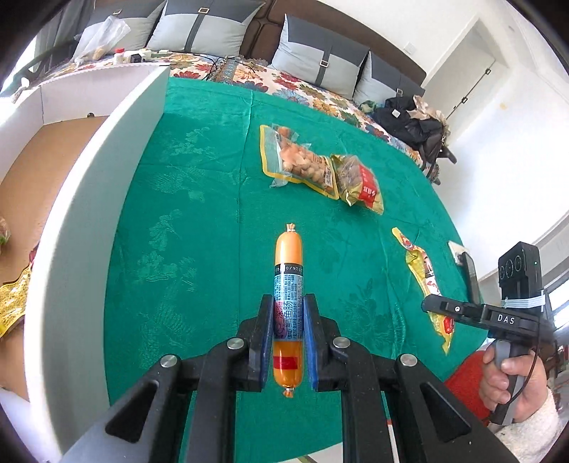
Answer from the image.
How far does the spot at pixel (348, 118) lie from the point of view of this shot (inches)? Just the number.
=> 34.5
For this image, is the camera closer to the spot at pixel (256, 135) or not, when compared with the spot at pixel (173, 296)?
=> no
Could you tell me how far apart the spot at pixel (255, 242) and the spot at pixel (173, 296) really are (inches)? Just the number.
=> 4.4
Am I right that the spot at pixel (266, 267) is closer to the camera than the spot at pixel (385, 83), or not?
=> yes
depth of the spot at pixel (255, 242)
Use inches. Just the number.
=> 9.9
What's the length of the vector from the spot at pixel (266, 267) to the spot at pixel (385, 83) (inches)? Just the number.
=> 60.8
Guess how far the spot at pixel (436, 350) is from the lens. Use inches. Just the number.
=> 10.9
